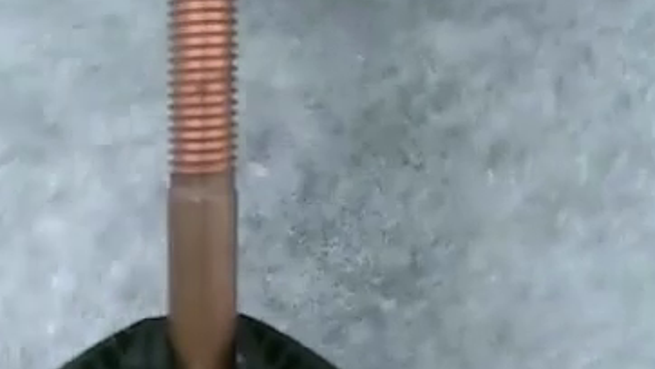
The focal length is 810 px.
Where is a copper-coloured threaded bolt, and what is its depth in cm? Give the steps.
Location: (203, 198)
Edge pixels: (169, 205), (236, 205)
Size in pixels = 236 - 169 = 67 px
True size ~ 1.0 cm
Distance from the camera = focal length * true size / size in pixels = 810 * 1.0 / 67 = 12.1 cm
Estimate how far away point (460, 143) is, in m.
0.205
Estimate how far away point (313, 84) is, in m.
0.200
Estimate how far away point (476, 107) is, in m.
0.202
